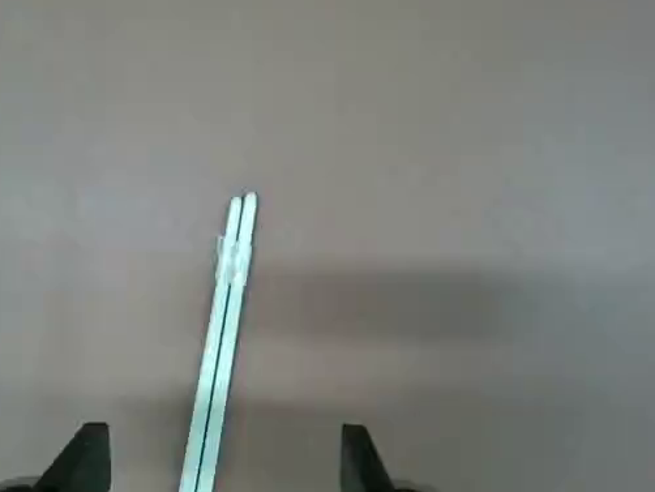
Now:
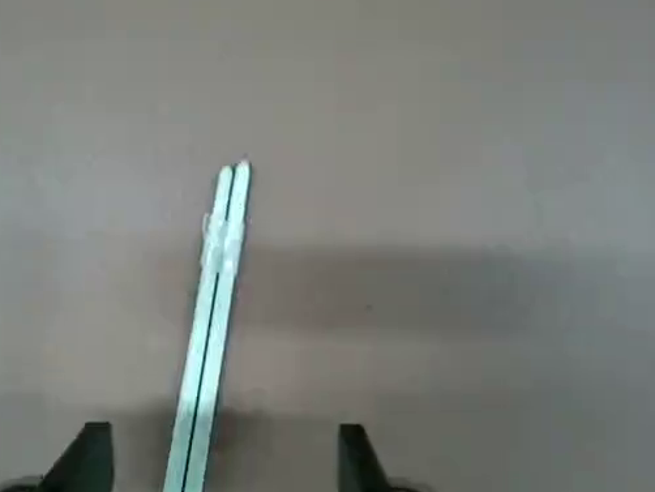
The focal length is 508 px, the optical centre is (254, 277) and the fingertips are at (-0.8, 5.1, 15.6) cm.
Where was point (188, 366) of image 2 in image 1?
[204, 364]
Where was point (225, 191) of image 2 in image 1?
[235, 216]
